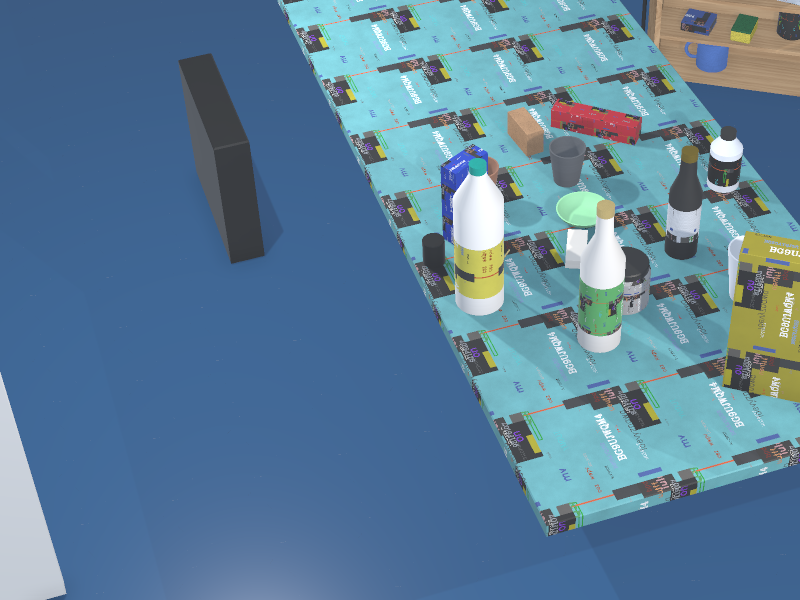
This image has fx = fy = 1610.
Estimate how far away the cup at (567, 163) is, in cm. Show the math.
Real span ≈ 9.8 cm
Edges: (567, 136), (567, 186)
Span in pixels = 186 - 136 = 50 px
Depth = focal length * real span / span in pixels = 1610 * 9.8 / 50 = 315.6 cm
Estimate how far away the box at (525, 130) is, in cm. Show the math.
Real span ≈ 10.5 cm
Edges: (509, 111), (542, 151)
Span in pixels = sqrt((542 - 509)^2 + (151 - 111)^2) = 52 px
Depth = focal length * real span / span in pixels = 1610 * 10.5 / 52 = 325.1 cm
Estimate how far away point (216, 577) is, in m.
3.49
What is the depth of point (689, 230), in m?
2.93
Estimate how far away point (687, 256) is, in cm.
297.3
